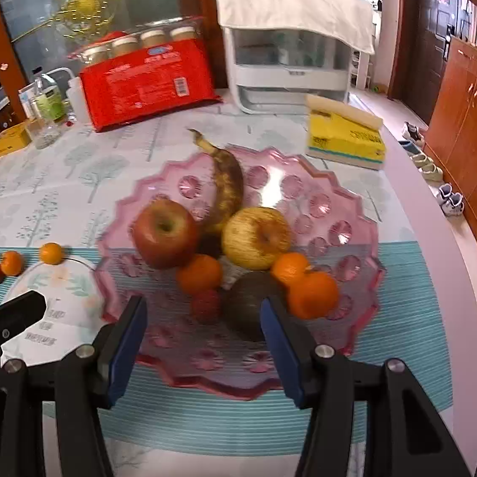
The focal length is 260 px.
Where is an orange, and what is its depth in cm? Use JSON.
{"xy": [203, 273], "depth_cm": 24.3}
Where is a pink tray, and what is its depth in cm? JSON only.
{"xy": [332, 231], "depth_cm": 25.2}
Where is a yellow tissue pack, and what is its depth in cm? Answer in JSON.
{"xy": [337, 138], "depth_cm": 34.1}
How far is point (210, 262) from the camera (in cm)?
25.1
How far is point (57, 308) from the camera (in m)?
0.277
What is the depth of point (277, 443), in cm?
16.7
